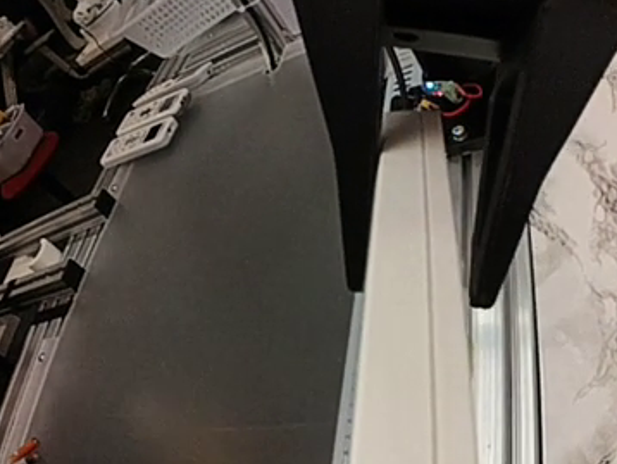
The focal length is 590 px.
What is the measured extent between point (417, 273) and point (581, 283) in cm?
28.5

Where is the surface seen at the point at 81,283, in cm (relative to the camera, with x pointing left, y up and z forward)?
(26.6, -5.8, 66.2)

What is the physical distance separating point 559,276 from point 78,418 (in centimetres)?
43.5

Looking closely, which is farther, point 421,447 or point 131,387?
point 131,387

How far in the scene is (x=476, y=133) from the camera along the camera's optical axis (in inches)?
17.54

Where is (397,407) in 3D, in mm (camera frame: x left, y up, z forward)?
(-10, -20, 66)

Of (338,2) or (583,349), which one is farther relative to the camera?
(583,349)

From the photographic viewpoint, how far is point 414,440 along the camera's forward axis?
0.061 m

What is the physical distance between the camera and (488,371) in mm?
330

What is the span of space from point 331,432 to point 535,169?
0.919ft

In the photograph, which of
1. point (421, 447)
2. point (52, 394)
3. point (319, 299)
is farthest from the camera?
point (52, 394)

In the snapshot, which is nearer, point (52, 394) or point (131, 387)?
point (131, 387)

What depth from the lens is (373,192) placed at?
13.1cm

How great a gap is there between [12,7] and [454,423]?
374.0 cm

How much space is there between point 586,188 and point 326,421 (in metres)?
0.233

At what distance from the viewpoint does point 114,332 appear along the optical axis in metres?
0.563

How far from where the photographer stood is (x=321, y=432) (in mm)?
367

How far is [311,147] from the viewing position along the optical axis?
572mm

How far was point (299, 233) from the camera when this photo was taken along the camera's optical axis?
1.643 ft

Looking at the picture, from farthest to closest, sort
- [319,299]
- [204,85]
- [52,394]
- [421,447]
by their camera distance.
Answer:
[204,85], [52,394], [319,299], [421,447]

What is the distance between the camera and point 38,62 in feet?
10.403

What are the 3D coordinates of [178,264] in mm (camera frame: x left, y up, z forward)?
(127, -31, 570)

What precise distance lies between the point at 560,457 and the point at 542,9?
244mm
